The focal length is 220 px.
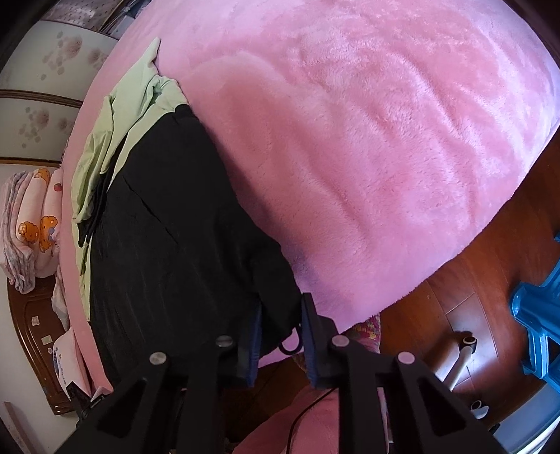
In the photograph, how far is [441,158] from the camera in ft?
0.298

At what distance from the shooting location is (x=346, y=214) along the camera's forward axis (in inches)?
4.52

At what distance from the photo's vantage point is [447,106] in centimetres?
8.0

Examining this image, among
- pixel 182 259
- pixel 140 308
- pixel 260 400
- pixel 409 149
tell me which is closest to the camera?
pixel 409 149

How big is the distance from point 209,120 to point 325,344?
168mm

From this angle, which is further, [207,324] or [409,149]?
[207,324]

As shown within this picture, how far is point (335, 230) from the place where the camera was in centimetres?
11.8

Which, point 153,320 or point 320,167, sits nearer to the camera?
point 320,167

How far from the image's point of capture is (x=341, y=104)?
0.109 m

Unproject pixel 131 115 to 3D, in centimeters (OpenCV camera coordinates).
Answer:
(-19.6, -15.3, 21.5)

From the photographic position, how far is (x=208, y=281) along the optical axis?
13.0 cm

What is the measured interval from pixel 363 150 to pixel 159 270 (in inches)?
6.93

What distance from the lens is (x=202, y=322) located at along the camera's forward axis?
0.136 metres

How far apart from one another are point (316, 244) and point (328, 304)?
0.133 ft

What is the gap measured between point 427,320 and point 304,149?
0.592 metres

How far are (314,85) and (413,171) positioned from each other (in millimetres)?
79

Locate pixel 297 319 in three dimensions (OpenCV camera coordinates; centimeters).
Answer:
(0.8, 4.4, 9.7)

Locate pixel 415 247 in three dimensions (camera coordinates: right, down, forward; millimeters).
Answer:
(79, 11, 111)

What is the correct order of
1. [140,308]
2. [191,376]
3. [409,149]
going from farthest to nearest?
[140,308]
[409,149]
[191,376]

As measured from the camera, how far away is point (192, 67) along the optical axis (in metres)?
0.176

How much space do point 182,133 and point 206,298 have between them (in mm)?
124

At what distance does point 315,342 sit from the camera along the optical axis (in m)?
0.069

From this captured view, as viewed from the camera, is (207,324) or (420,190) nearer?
(420,190)
